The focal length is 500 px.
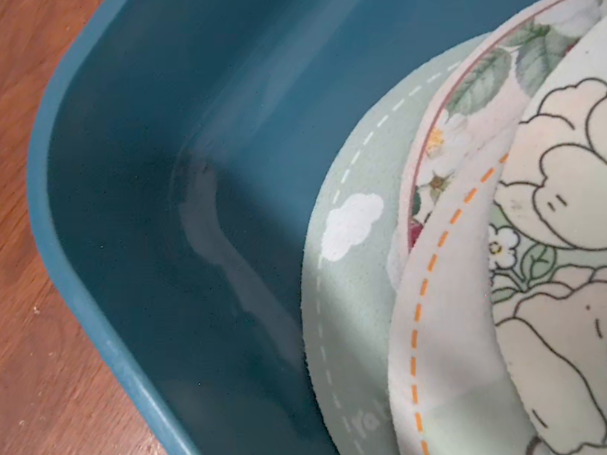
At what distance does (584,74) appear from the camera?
147 millimetres

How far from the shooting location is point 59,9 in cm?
23.8

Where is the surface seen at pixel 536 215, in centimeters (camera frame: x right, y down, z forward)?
(6.7, -0.3, 14.5)

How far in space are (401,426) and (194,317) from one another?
76mm

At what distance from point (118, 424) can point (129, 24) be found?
0.146m

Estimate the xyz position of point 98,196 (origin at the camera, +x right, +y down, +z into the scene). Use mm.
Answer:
(-69, -10, 167)

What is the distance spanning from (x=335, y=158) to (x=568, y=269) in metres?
0.087

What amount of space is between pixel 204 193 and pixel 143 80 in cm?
5.0

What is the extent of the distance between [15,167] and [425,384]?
0.669 ft

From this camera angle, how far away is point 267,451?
14.9 cm

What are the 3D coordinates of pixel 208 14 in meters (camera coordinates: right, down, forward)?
(-0.033, -0.068, 0.171)

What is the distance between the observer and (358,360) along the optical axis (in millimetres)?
176

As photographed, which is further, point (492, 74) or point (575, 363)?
point (492, 74)

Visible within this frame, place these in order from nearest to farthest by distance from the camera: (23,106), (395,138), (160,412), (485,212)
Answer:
1. (160,412)
2. (485,212)
3. (395,138)
4. (23,106)

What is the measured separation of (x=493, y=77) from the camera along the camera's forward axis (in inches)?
6.44

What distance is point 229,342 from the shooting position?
180 millimetres

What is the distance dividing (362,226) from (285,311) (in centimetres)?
4.2

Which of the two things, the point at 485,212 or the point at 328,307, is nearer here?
the point at 485,212

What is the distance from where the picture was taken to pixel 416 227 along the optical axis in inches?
6.42

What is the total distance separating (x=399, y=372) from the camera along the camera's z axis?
0.154 metres

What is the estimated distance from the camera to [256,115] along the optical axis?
0.664ft

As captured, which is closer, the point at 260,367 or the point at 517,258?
the point at 517,258

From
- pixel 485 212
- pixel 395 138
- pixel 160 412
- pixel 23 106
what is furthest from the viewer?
pixel 23 106
